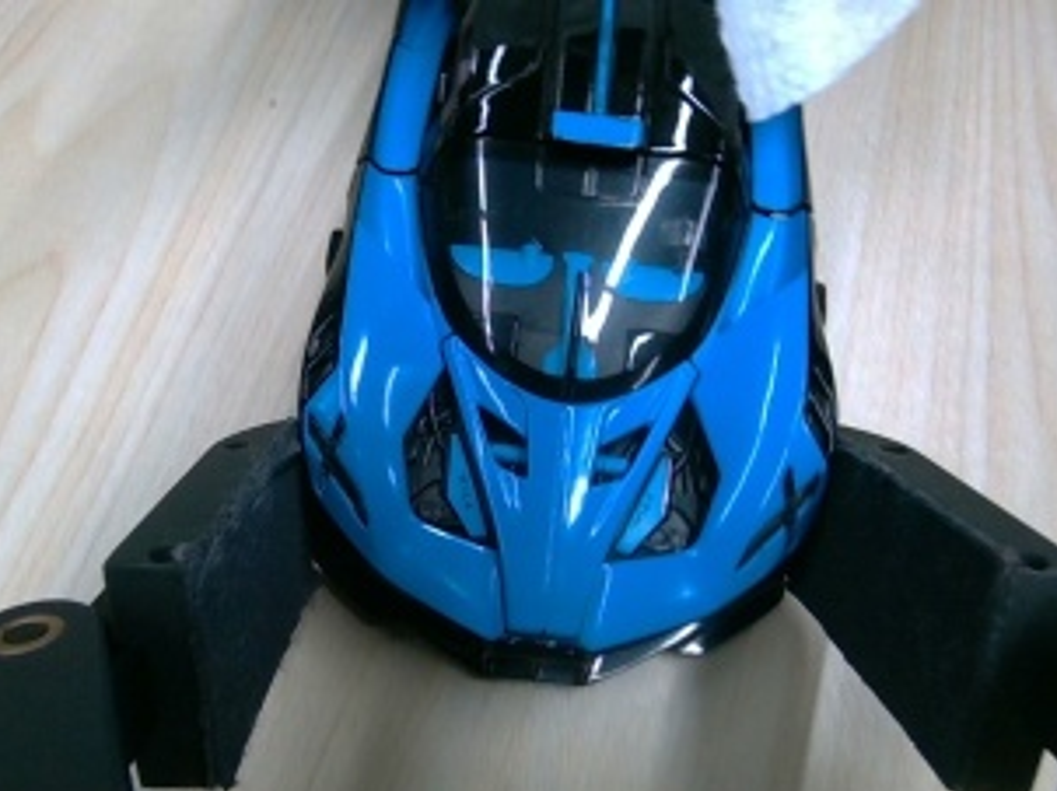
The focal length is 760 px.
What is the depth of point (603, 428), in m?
0.083
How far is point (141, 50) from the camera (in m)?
0.146
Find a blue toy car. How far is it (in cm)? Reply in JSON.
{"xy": [572, 404], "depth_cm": 8.3}
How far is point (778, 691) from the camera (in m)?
0.104
